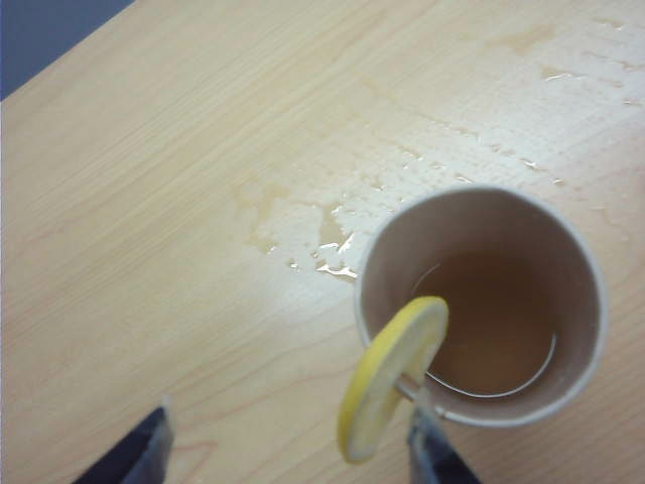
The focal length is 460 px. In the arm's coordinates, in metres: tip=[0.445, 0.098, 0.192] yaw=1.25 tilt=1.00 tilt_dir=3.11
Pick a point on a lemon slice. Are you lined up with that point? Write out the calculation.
Lemon slice: at (391, 388)
Where the gripper would land, going straight down: (340, 433)
Error right in the image ≈ 0.009 m
Error up in the image ≈ 0.012 m
Image right, in the arm's axes = (cos(yaw), sin(yaw)) = (cos(1.25), sin(1.25)) = (0.315, 0.949)
Image up, in the arm's axes = (-sin(yaw), cos(yaw)) = (-0.949, 0.315)
Move = error right × image right + error up × image up = 0.009 × (0.315, 0.949) + 0.012 × (-0.949, 0.315) = (-0.009, 0.012) m
Target = tip + move = (0.445, 0.098) + (-0.009, 0.012) = (0.436, 0.110) m
Length of the move = √((-0.009)² + 0.012²) = 0.015 m
Lined up (within 0.02 m)? 0.015 < 0.02, so yes
